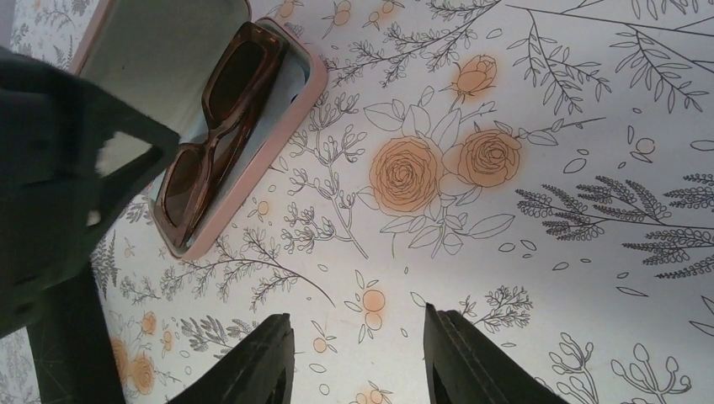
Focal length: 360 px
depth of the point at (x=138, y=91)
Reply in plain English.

Somewhere near 230 mm.

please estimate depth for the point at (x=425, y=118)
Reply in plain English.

Around 179 mm.

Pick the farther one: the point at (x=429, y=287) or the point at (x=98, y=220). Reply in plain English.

The point at (x=429, y=287), it's more distant.

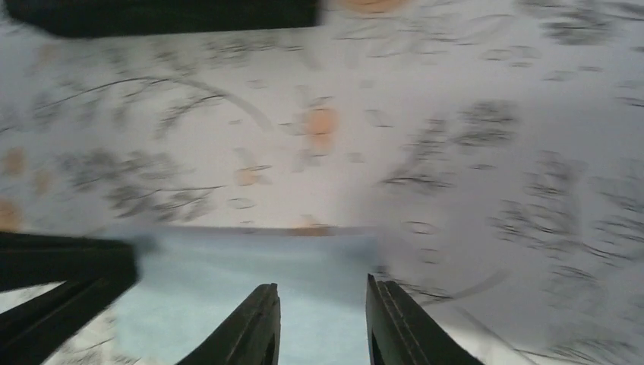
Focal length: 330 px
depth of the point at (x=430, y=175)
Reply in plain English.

Somewhere near 124 mm.

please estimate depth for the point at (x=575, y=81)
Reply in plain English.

Around 110 mm.

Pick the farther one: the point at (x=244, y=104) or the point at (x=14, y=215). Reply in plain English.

The point at (x=14, y=215), it's more distant.

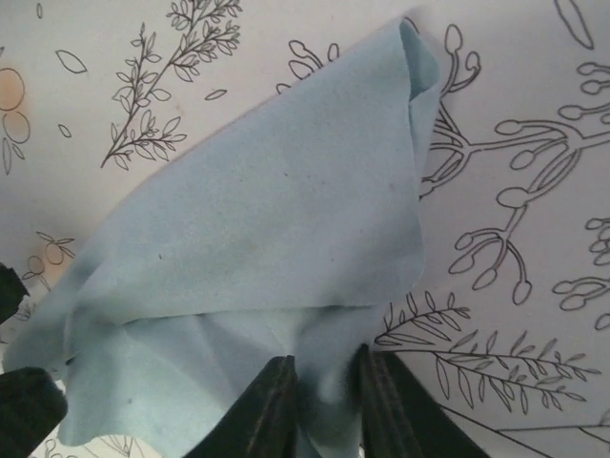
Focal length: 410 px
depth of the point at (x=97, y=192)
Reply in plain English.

Somewhere near 113 mm.

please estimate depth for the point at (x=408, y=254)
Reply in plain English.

Around 87 mm.

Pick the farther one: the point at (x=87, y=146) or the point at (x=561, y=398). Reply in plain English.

The point at (x=87, y=146), it's more distant.

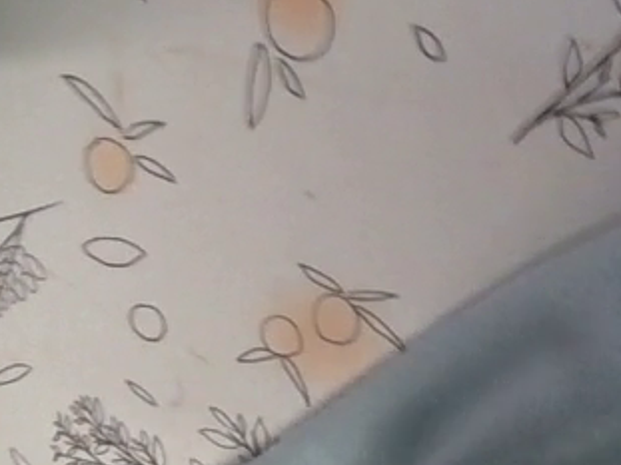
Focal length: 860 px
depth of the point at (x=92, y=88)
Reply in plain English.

Somewhere near 122 mm.

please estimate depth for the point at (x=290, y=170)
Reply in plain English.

Around 108 mm.

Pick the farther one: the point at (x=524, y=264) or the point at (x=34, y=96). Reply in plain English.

The point at (x=34, y=96), it's more distant.

